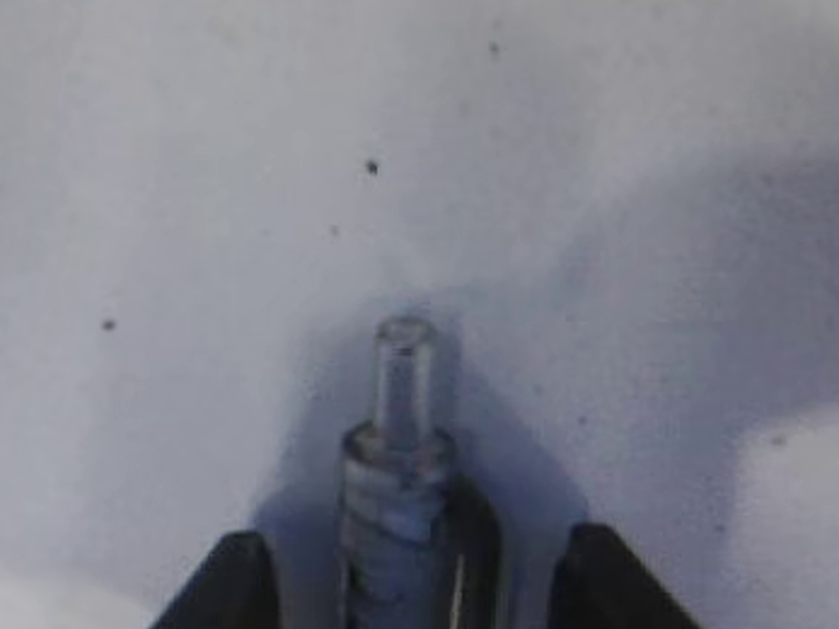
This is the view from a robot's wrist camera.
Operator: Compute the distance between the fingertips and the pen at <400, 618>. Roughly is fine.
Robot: 0.01 m
